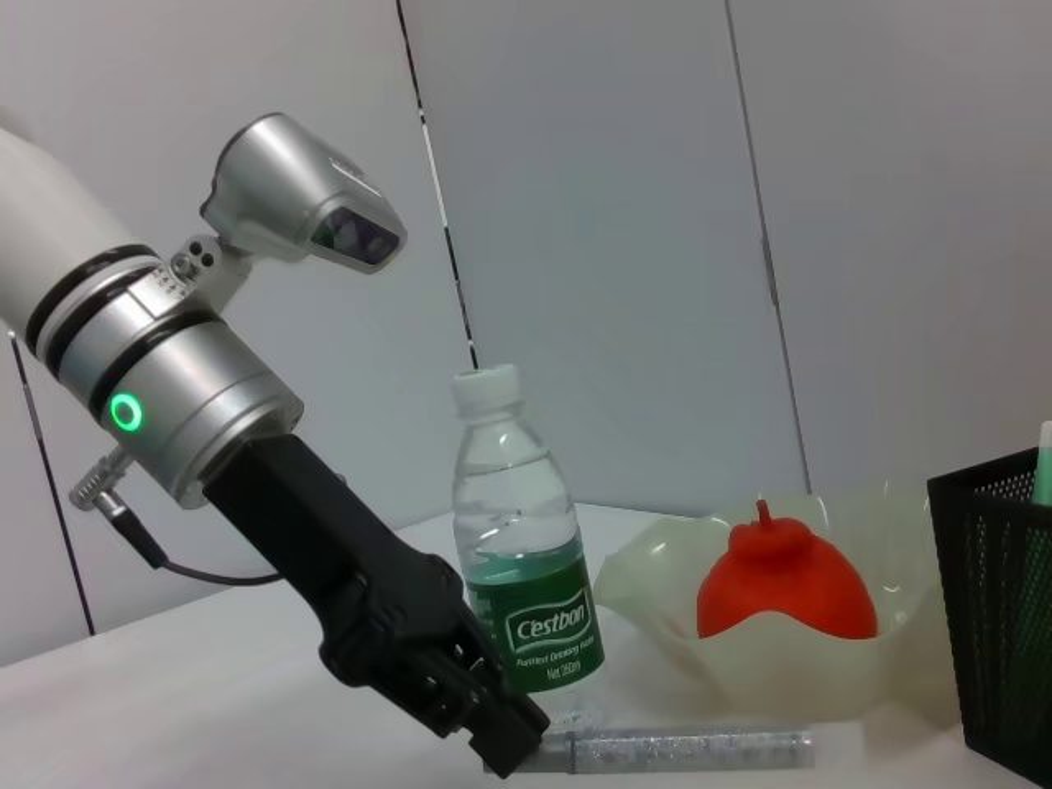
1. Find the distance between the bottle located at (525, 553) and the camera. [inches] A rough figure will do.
I'd say 18in.
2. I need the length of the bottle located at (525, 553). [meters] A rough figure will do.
About 0.15m, I think.
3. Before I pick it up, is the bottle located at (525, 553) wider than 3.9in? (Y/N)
N
